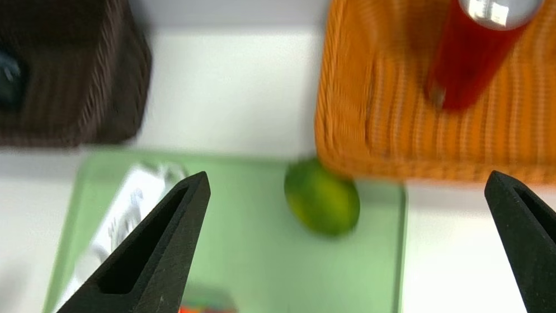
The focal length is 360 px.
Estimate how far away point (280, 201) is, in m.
0.391
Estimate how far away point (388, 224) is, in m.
0.368
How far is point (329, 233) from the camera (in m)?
0.328
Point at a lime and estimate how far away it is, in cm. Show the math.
Pixel: (321, 196)
Edges: (285, 175), (357, 222)
Span in pixels = √((357 - 285)² + (222 - 175)²) = 86 px
Real span ≈ 7.9 cm
Distance from the camera = focal length × real span / span in pixels = 360 × 7.9 / 86 = 33.1 cm
